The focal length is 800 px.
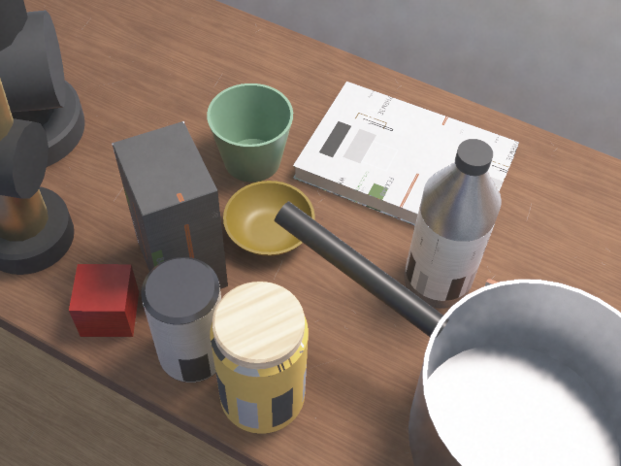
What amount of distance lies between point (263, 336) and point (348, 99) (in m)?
0.41

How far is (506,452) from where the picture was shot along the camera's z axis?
2.368 ft

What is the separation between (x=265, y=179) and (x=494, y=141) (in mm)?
264

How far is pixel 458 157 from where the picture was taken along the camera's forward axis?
0.67m

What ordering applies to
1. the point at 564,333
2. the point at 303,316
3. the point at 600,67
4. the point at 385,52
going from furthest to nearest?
1. the point at 385,52
2. the point at 600,67
3. the point at 564,333
4. the point at 303,316

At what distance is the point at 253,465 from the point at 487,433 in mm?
215

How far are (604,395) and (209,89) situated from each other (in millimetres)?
563

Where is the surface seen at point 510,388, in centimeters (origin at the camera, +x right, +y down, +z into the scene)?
(18.9, 14.7, 75.8)

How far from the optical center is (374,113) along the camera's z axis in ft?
3.06

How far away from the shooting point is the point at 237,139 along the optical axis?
36.27 inches

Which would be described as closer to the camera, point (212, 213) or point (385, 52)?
point (212, 213)

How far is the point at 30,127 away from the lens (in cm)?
71.8

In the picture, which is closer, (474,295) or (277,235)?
(474,295)

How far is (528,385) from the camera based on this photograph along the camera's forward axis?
76.0 centimetres

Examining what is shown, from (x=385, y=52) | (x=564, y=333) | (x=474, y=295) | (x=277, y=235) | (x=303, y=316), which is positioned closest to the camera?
(x=303, y=316)

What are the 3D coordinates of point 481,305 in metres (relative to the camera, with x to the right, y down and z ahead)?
(0.152, 0.064, 0.711)

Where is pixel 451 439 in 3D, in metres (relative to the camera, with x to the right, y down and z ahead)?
(0.128, 0.187, 0.728)

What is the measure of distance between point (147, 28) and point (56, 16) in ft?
0.40

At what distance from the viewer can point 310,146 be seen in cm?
90.0

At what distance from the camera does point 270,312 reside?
636 mm

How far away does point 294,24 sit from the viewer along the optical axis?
1250 millimetres

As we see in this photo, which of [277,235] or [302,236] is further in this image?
[277,235]

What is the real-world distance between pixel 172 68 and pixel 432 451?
1.913 feet
